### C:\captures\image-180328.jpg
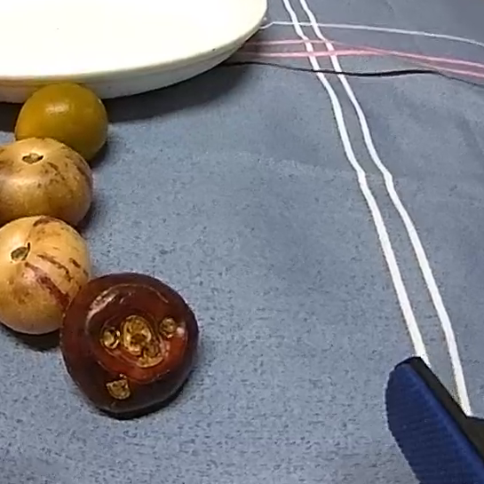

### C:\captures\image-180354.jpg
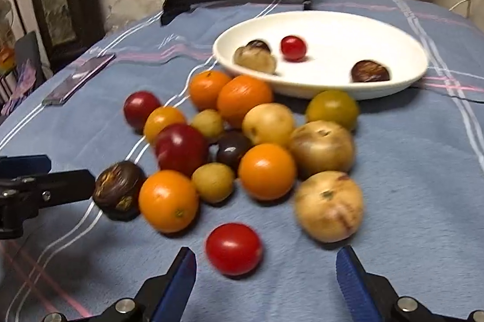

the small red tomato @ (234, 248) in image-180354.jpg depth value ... 130 millimetres.
